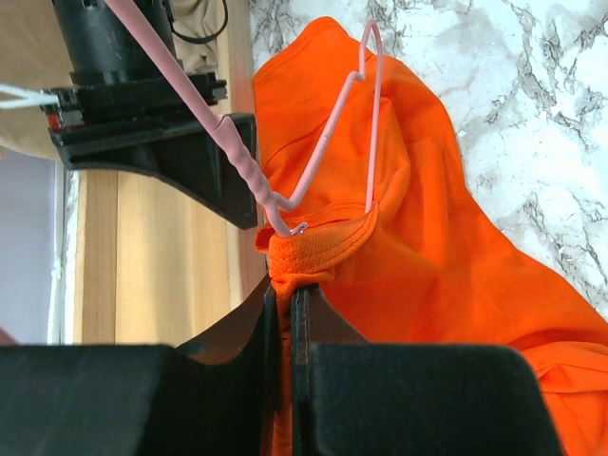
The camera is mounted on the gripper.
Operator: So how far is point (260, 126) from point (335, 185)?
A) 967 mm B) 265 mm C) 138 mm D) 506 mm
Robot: C
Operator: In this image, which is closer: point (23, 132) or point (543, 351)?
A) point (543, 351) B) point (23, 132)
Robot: A
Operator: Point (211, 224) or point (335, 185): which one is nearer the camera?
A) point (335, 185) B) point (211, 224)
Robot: A
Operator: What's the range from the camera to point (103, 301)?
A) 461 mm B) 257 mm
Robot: A
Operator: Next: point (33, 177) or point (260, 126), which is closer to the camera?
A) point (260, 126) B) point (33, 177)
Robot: A
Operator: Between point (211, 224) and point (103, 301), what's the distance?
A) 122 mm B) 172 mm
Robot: B
